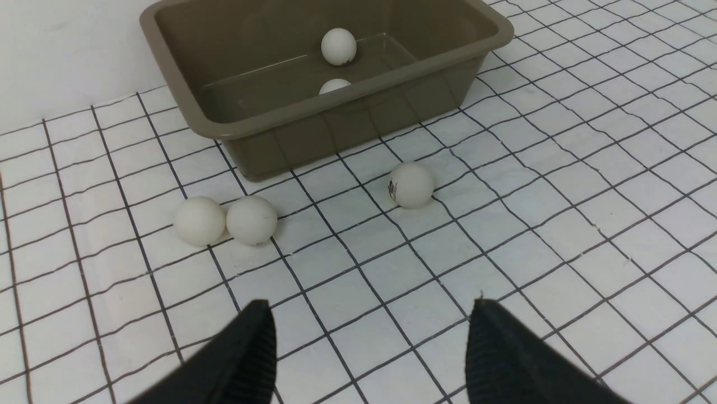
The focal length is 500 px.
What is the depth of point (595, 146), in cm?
51.0
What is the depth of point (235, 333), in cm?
9.6
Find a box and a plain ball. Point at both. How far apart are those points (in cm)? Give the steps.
Box: pixel (245, 68), depth ≈ 56.8 cm
Plain ball: pixel (200, 219), depth ≈ 40.5 cm
Gap in the image plane ≈ 16.6 cm
Depth gap = 56.8 − 40.5 = 16.3 cm
Straight-line distance = √(gap in the image plane² + depth gap²) = √(16.6² + 16.3²) = 23.3 cm
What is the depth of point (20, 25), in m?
0.46
